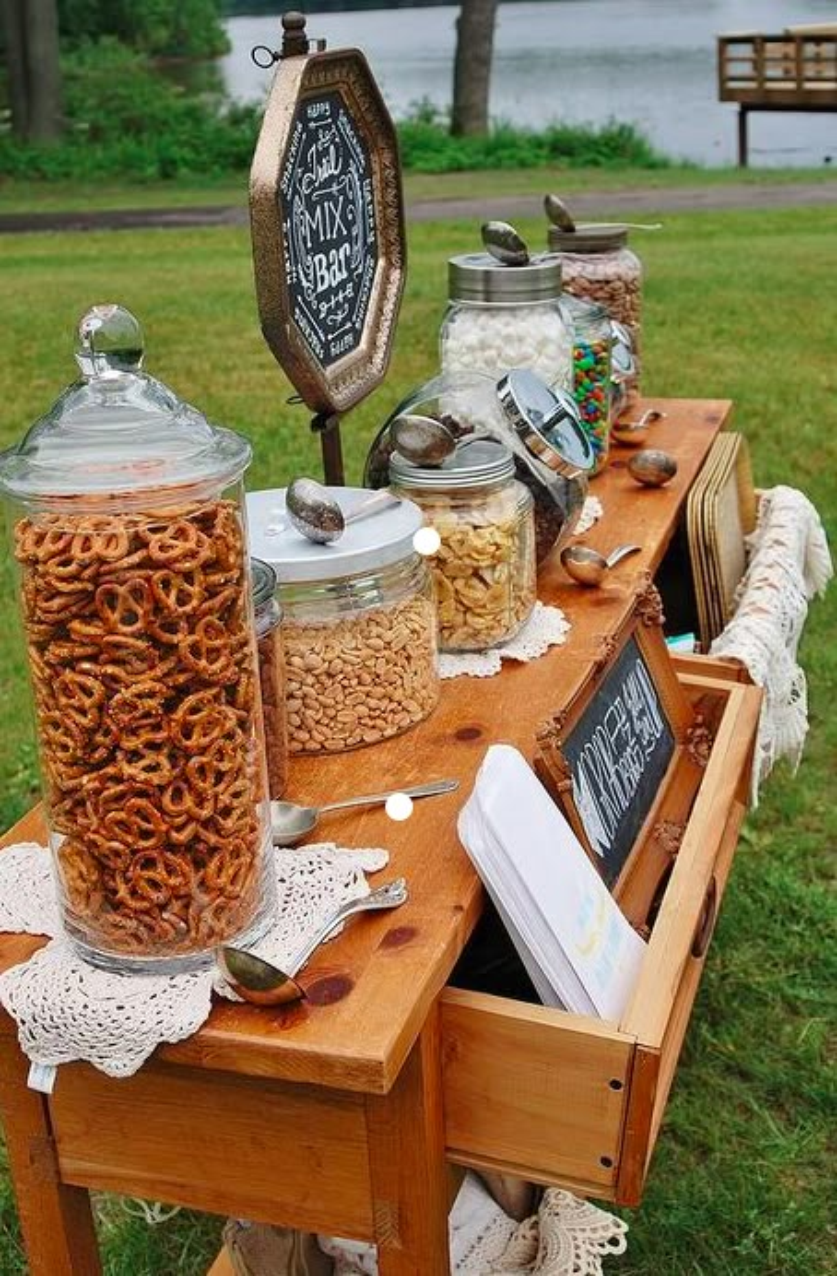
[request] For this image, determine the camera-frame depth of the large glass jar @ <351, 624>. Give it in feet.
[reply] 5.4 ft
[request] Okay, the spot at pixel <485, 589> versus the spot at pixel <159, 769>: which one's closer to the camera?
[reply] the spot at pixel <159, 769>
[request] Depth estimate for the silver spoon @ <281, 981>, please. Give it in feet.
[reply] 4.4 ft
